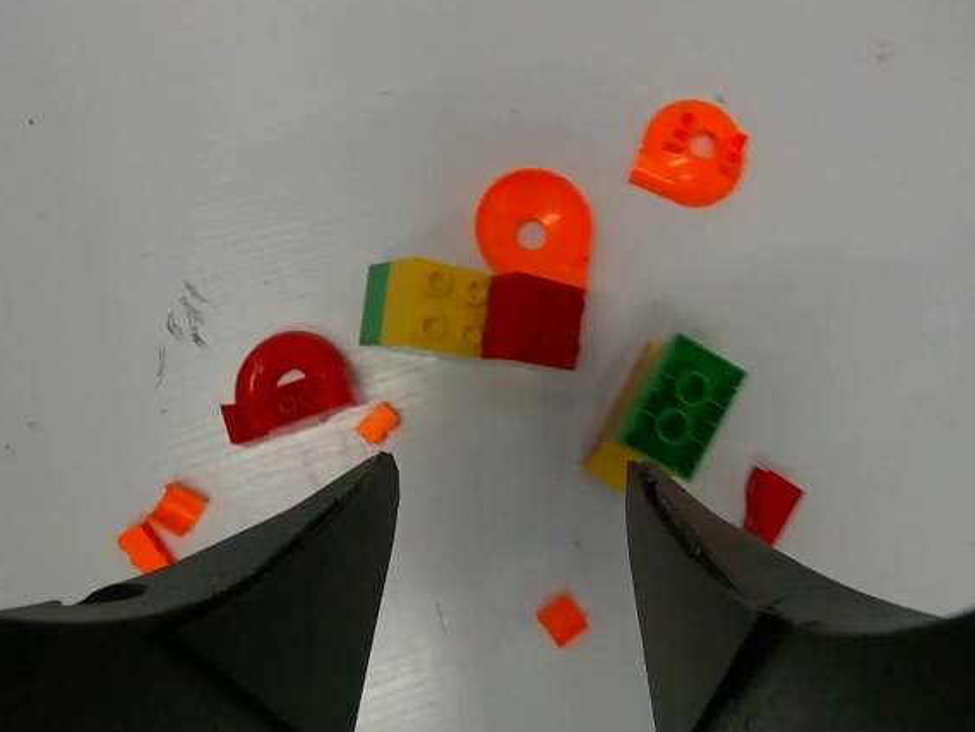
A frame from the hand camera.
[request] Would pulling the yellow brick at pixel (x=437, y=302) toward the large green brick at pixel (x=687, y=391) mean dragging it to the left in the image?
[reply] no
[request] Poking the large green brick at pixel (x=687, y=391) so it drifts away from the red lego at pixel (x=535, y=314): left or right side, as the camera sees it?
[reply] left
